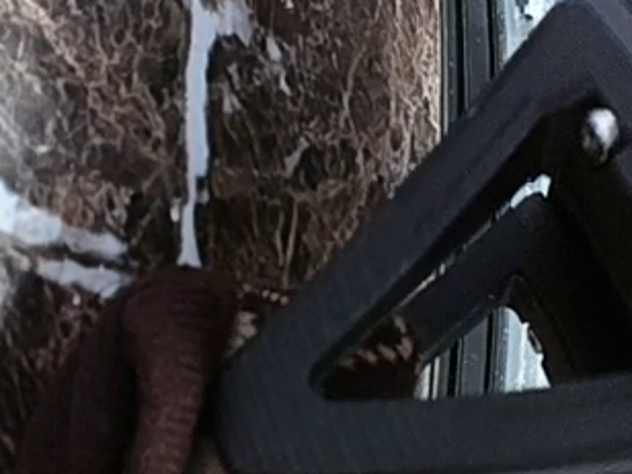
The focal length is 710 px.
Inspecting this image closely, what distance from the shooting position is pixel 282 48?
0.460ft

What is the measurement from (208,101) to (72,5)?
31 millimetres

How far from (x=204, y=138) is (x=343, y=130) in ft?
0.15

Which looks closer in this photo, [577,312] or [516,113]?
[516,113]

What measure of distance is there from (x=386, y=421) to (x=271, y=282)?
0.176 ft

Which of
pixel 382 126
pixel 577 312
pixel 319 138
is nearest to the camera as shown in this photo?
pixel 577 312

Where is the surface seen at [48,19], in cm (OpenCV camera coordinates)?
(-3.8, -3.2, 9.3)

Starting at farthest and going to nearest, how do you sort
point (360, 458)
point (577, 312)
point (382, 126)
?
point (382, 126)
point (577, 312)
point (360, 458)

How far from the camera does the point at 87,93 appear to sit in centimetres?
9.9

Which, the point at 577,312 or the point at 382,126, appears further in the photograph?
the point at 382,126

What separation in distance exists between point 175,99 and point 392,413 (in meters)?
0.06

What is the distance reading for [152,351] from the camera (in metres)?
0.09

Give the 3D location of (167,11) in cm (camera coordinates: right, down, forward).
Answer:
(-2.5, -3.9, 11.4)

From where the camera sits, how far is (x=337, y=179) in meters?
0.15

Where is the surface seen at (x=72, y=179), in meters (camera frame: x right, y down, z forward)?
(-0.035, -0.008, 0.096)

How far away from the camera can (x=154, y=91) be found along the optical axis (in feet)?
0.36

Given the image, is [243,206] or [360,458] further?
[243,206]

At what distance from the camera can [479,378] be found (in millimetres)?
218

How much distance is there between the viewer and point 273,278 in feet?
0.44

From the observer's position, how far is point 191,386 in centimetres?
8.7

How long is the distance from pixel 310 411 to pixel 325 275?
0.056 feet

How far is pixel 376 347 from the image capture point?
9.9cm

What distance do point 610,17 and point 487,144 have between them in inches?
0.95
